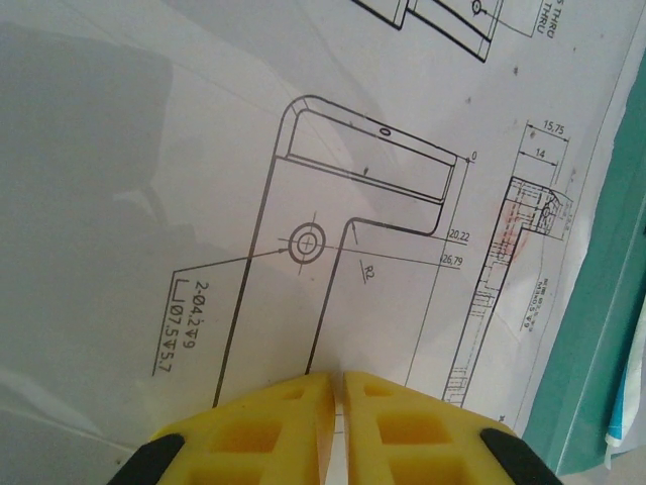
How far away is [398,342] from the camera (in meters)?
0.096

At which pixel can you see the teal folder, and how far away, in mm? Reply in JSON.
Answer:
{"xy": [596, 384], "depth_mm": 160}

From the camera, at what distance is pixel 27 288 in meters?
0.055

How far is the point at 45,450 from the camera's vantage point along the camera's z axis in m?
0.061

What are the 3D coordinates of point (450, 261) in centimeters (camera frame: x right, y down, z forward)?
(3.2, 0.5, 9.9)

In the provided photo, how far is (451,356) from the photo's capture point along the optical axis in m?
0.108

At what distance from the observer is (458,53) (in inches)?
3.33

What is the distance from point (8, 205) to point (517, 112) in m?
0.106

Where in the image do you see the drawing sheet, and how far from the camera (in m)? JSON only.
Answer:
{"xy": [304, 202], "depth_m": 0.075}

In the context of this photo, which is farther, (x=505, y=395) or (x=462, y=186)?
(x=505, y=395)

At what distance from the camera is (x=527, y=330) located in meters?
0.125

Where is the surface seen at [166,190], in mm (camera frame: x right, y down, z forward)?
(-24, -8, 62)

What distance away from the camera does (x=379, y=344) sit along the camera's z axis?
0.304 feet

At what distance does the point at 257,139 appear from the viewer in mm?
68

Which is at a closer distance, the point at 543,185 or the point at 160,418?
the point at 160,418

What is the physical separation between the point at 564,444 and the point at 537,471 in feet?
0.443

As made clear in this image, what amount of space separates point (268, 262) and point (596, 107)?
0.110m

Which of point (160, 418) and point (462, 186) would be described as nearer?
point (160, 418)

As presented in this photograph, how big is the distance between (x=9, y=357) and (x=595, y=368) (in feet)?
0.609
